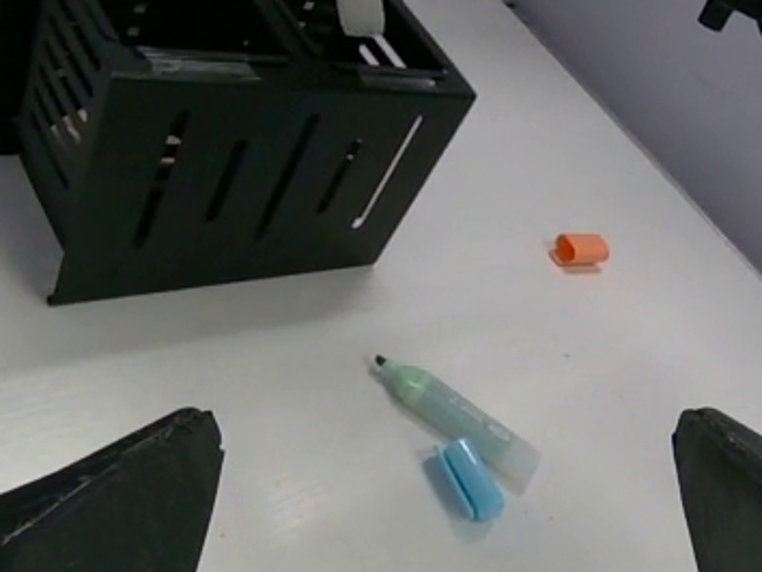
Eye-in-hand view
Operator: How far ahead along the tool axis is the blue cap located at (468, 476) from the TCP? I need it in inches.
Robot: 5 inches
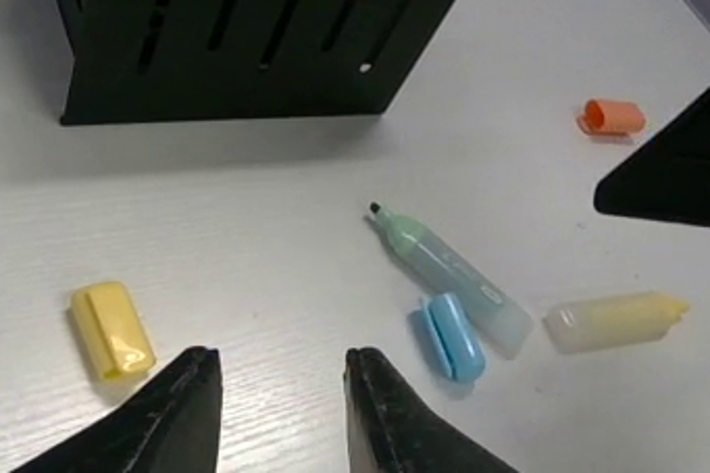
Operator: How far ahead along the tool axis is the blue cap located at (457, 349) from the TCP? I need it in inches.
Robot: 5 inches
